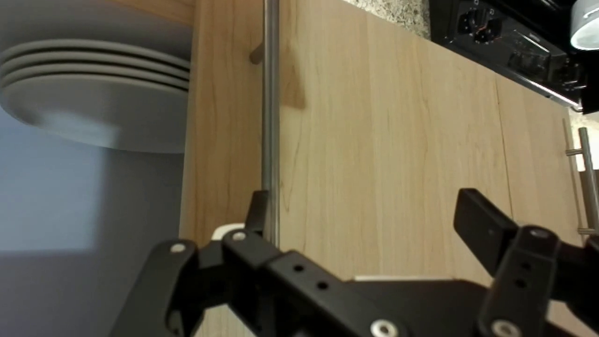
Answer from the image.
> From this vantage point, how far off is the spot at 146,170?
about 18 inches
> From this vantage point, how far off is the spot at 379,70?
about 14 inches
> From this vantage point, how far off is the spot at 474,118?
about 17 inches
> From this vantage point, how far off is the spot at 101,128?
about 14 inches
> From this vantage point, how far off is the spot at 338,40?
about 13 inches
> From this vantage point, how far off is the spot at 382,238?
about 12 inches
